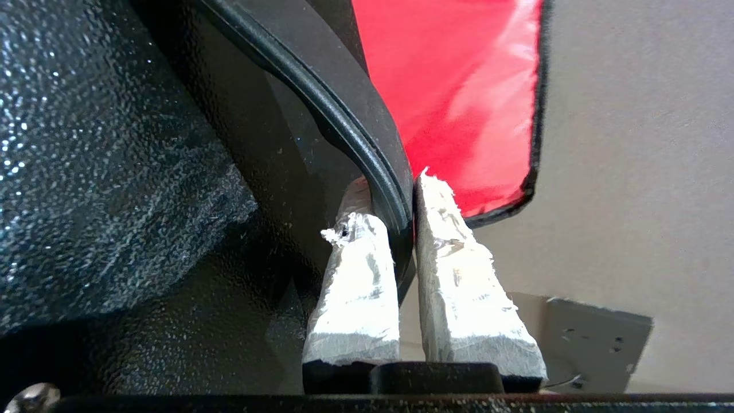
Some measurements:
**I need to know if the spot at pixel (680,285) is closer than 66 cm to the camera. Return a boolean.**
true

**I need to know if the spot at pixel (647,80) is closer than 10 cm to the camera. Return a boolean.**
false

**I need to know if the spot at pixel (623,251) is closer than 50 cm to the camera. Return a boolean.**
true

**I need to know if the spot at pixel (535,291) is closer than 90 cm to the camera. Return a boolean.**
true

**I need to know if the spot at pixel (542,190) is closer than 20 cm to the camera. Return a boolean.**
false

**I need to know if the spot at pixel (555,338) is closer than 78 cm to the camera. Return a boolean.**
true

